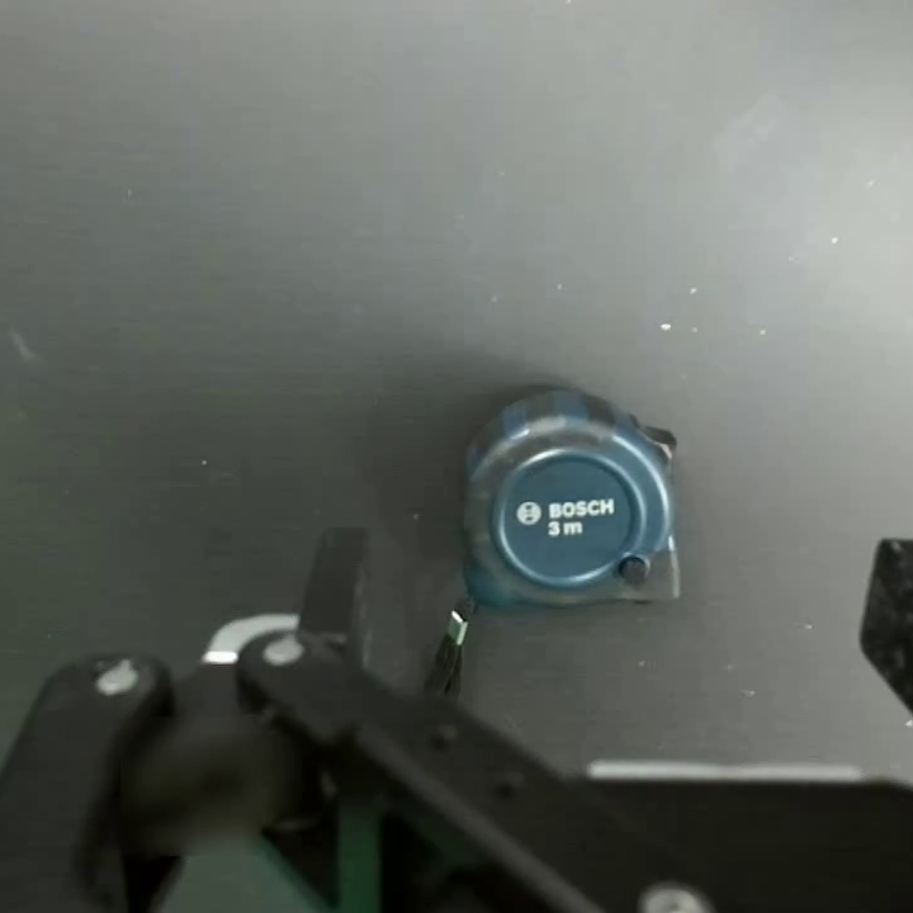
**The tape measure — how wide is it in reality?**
5.6 cm.

